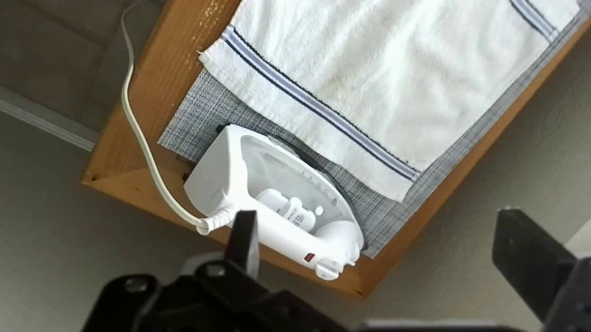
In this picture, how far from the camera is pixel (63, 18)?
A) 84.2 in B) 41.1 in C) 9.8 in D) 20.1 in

B

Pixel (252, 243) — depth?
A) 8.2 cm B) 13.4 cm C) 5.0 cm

B

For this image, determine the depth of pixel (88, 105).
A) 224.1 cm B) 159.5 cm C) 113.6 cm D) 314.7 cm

C

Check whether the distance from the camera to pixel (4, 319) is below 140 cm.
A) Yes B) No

A

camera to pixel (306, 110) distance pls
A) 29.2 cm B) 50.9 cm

B

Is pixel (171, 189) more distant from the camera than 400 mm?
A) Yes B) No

A

